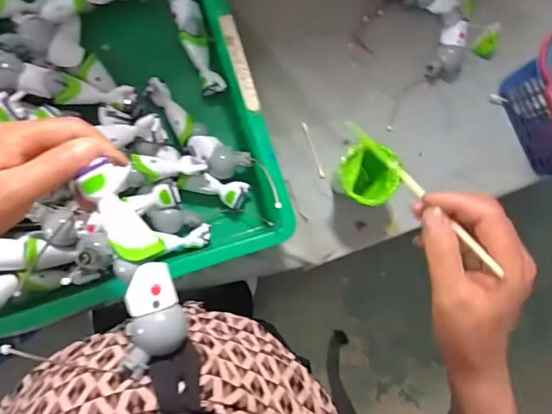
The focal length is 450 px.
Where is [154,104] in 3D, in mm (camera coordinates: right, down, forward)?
(-139, -118, 523)

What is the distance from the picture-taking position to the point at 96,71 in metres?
0.492

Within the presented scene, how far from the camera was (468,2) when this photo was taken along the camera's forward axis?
63.2cm

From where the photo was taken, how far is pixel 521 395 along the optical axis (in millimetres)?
1625

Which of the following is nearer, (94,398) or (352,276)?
(94,398)

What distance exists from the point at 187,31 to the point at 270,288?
2.816 feet

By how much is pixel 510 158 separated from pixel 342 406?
423 mm

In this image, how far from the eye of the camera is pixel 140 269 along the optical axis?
30.0cm

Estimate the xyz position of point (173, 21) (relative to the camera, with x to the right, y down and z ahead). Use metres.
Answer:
(-0.121, -0.219, 0.535)

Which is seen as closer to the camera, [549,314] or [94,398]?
[94,398]

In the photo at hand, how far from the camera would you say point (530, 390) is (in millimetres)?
1625

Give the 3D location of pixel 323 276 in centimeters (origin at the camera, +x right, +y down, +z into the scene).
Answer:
(13.6, 19.9, 130.3)

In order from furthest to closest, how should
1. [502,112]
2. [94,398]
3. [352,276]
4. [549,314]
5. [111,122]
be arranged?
[549,314], [352,276], [502,112], [111,122], [94,398]

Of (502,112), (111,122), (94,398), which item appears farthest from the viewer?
(502,112)

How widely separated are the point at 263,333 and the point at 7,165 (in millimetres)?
227

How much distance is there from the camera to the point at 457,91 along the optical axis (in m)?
0.618

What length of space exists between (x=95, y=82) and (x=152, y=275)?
0.285 meters

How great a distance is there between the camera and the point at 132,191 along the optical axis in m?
0.496

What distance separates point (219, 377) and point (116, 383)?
0.216 ft

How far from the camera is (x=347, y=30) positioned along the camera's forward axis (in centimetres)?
59.4

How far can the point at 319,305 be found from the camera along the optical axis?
1315 mm

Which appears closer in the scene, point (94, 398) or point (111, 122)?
point (94, 398)

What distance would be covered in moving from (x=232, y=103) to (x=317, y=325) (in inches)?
36.40
